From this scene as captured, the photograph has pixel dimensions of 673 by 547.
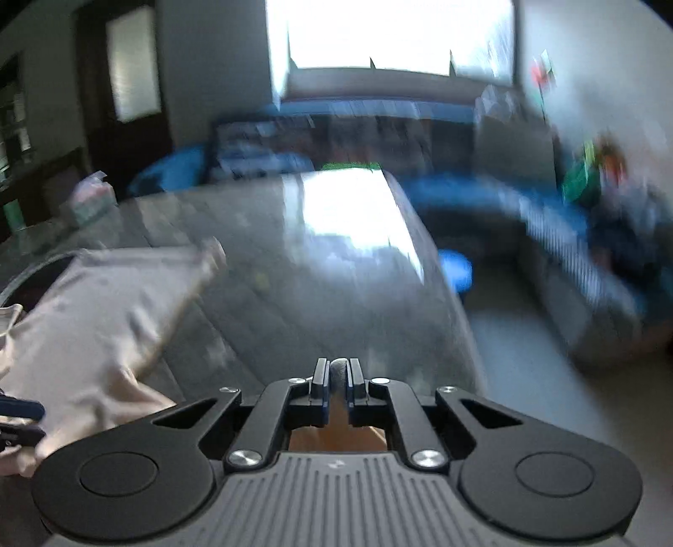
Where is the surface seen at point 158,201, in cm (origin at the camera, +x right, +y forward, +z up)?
(-37.1, 55.6, 18.6)

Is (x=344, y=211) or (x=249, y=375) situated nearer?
(x=249, y=375)

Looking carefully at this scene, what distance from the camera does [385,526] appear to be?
40 millimetres

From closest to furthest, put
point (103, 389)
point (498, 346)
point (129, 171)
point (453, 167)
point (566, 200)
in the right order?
1. point (103, 389)
2. point (498, 346)
3. point (566, 200)
4. point (453, 167)
5. point (129, 171)

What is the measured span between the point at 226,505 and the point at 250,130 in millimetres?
1927

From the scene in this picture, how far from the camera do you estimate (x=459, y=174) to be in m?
1.629

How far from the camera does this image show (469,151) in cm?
170.9

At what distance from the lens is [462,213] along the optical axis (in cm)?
131.7

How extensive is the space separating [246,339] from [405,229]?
25.5 cm

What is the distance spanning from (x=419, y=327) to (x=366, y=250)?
0.134 m

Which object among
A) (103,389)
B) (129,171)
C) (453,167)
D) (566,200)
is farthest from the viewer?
(129,171)

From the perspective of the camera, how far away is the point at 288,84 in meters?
2.087

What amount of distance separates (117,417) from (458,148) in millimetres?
2034

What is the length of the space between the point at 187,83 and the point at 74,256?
1.824 metres

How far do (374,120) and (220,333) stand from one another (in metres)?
1.702

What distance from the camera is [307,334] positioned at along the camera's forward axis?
262 mm

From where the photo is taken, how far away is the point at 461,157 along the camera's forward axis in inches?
67.97

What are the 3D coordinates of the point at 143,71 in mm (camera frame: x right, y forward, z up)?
(-1560, 1678, 1763)

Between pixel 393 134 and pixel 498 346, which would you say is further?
pixel 393 134

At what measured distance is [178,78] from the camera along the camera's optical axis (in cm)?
152.3

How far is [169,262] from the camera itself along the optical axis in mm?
352

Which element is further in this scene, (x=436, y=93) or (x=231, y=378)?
(x=436, y=93)

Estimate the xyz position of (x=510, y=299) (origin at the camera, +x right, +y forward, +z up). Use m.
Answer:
(0.800, 1.289, -0.040)
